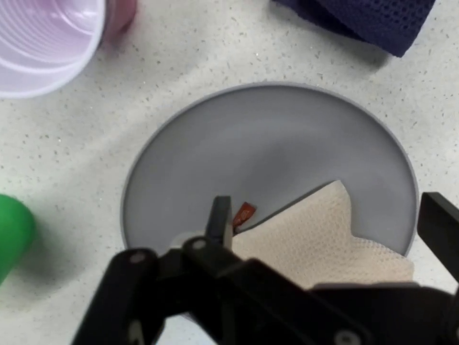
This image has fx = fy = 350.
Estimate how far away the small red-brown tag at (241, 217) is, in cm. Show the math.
Actual span ≈ 2.7 cm
Endpoints: (235, 228), (251, 204)
Span in pixels = sqrt((251 - 235)^2 + (228 - 204)^2) = 29 px
Depth = focal length * actual span / span in pixels = 350 * 2.7 / 29 = 32.6 cm
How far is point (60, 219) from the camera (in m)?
0.318
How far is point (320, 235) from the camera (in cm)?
29.2
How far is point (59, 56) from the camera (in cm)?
20.2
